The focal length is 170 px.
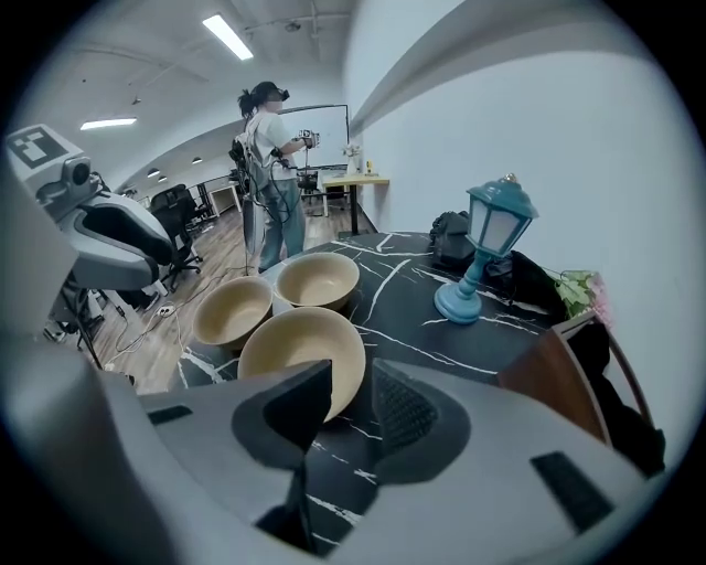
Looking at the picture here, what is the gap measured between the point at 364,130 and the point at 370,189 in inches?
33.65

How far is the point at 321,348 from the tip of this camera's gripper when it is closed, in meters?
0.079

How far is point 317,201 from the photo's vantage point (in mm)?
3346

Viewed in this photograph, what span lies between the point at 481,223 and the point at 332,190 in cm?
331.1

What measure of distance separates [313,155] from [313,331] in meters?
2.770

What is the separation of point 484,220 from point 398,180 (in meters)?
1.281

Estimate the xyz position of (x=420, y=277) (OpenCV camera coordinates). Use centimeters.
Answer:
(12.4, -0.6, 29.0)

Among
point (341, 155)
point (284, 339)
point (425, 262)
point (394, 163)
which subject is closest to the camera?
point (284, 339)

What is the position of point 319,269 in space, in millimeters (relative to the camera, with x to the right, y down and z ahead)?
(-55, -19, 272)

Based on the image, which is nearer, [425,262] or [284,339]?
[284,339]

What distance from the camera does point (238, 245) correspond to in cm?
205.4

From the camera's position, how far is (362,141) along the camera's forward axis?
6.541 feet

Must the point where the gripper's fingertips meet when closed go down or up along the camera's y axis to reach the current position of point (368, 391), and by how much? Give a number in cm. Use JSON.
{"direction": "down", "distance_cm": 6.0}

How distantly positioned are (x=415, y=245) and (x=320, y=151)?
2.551 meters

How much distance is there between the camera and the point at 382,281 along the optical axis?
11.19 inches

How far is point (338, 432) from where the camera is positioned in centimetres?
12.3

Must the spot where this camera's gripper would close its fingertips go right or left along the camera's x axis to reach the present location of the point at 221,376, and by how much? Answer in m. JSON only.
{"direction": "left", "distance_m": 0.155}

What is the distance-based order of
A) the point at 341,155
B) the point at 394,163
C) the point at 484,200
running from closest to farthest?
1. the point at 484,200
2. the point at 394,163
3. the point at 341,155

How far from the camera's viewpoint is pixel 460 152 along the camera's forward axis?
518mm

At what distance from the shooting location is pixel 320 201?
332.8 centimetres

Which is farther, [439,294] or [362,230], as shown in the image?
[362,230]

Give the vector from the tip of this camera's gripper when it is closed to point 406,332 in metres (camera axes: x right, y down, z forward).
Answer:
(0.077, 0.014, 0.099)

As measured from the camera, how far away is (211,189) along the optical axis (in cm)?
305.5

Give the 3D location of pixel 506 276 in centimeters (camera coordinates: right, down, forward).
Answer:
(28.2, -0.9, 24.0)

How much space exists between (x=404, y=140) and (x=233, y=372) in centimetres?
143.5

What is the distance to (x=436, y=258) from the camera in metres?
0.306
